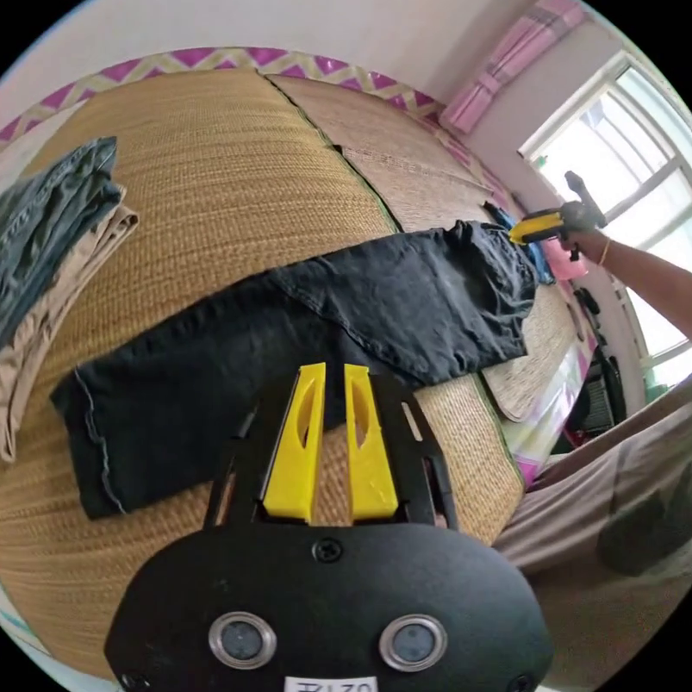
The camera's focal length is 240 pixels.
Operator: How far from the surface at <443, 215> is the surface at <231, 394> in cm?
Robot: 98.6 centimeters
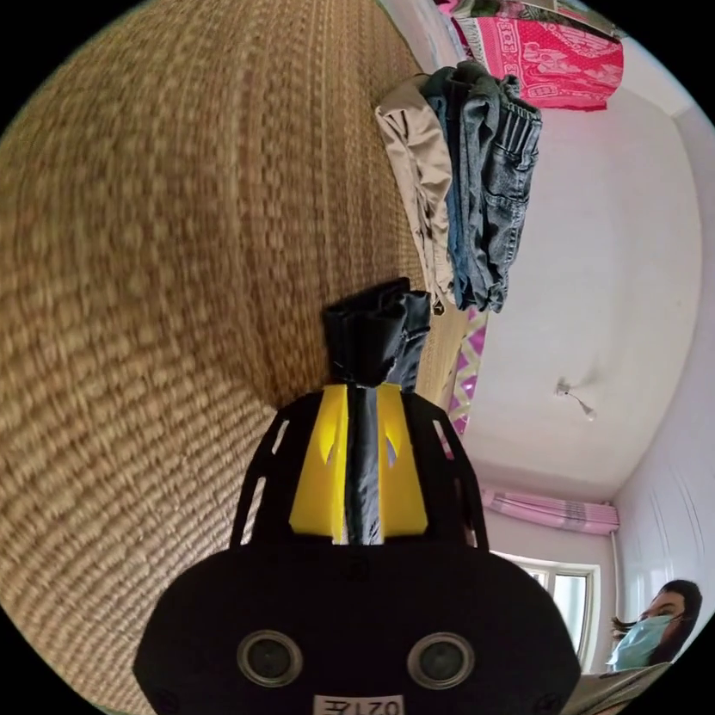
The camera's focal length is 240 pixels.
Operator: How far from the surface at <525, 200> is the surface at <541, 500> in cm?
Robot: 383.4 centimeters
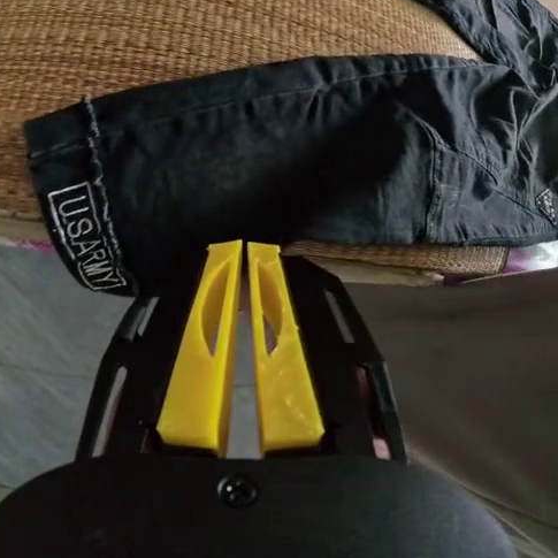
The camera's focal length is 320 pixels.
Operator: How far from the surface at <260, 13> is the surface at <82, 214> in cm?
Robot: 32.1 centimeters
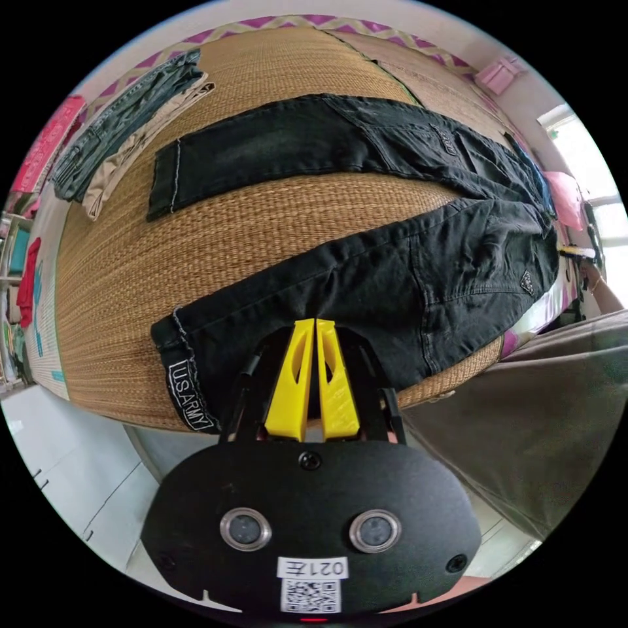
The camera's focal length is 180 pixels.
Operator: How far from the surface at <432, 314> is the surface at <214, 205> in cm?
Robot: 44.1 centimeters
